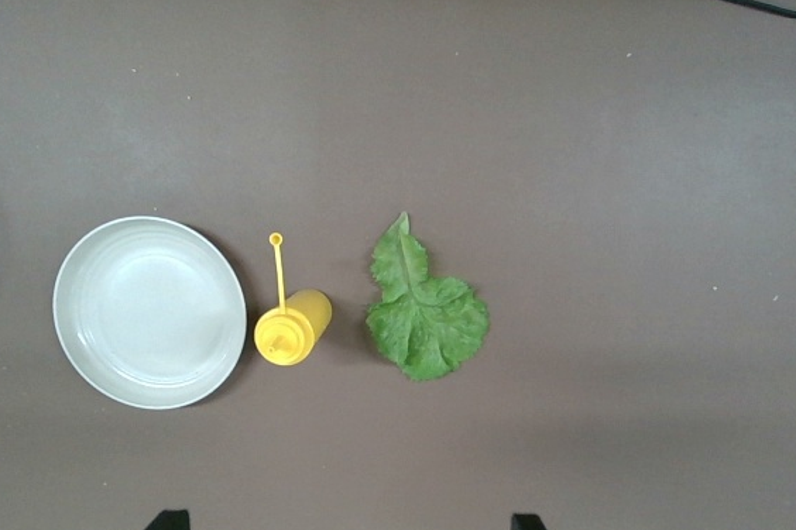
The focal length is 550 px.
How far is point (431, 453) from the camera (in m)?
0.602
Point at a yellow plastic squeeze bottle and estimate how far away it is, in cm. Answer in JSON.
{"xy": [290, 329], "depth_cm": 42.1}
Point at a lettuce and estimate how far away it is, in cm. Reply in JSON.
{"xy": [426, 324], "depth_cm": 56.2}
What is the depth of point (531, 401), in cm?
59.0
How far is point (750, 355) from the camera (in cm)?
57.7
